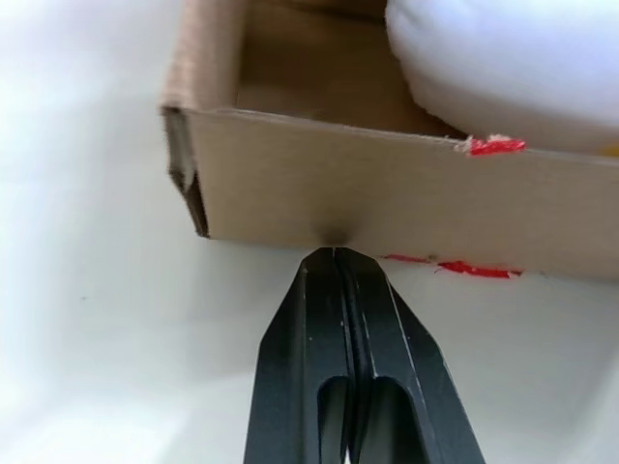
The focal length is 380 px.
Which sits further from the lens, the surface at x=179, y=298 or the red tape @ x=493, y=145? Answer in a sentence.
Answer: That would be the surface at x=179, y=298.
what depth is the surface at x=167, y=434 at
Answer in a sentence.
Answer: Its depth is about 8.4 cm.
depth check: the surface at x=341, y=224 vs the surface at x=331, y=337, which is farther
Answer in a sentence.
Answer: That would be the surface at x=341, y=224.
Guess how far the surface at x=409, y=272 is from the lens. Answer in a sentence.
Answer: It's roughly 10.2 cm from the lens.
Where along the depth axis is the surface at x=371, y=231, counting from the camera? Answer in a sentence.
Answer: The depth is 8.6 cm.
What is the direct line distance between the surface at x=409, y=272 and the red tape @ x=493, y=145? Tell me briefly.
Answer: Around 5.3 cm, point to point.
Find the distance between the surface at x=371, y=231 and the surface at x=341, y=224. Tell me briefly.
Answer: Looks like 0.7 cm.
